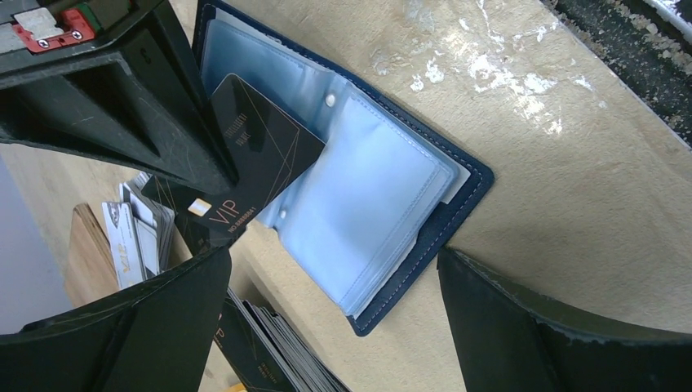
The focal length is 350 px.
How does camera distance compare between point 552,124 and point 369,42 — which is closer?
point 552,124

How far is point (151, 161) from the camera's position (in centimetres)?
15.3

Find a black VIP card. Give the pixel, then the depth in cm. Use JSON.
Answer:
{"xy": [249, 159], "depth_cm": 16.9}

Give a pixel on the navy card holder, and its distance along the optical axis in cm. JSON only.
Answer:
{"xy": [425, 238], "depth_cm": 15.0}

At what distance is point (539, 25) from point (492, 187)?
5.6cm

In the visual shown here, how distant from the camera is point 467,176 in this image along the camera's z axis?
0.136 m

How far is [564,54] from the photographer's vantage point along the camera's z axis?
0.364ft

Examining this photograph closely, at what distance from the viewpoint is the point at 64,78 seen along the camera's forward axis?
0.116m

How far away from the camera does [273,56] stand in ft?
0.547

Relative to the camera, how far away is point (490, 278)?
0.350 feet

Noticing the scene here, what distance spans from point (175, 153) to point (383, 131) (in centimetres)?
9.0

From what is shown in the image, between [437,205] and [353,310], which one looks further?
[353,310]

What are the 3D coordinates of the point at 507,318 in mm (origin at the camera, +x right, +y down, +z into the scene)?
(38, 29, 85)

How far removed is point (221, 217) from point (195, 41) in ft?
0.336

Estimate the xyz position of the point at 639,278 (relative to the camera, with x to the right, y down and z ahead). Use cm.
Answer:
(9.4, 2.6, 11.3)

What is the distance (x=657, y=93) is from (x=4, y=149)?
2.814 feet

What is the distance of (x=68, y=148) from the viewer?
139 mm

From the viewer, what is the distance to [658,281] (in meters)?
0.110

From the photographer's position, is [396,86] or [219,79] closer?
[396,86]
